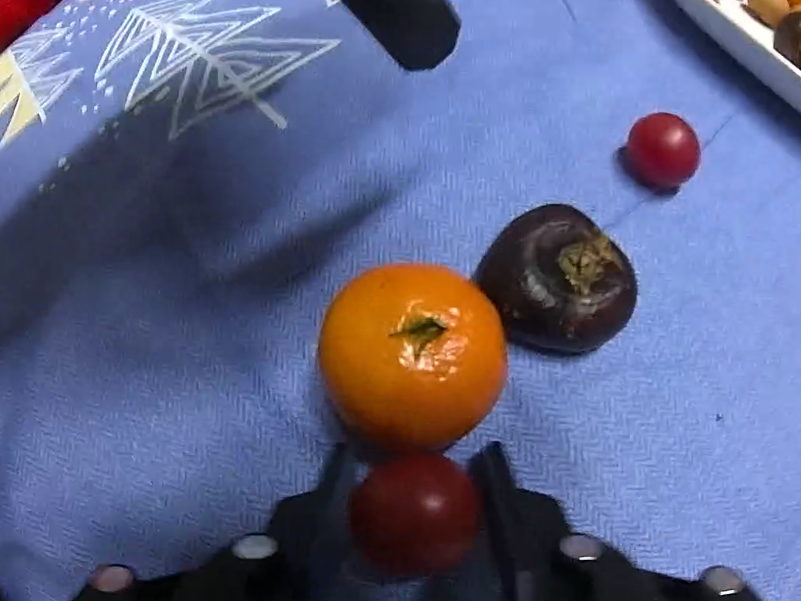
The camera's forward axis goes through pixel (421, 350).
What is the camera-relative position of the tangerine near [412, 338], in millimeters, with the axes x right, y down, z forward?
[-1, 0, 105]

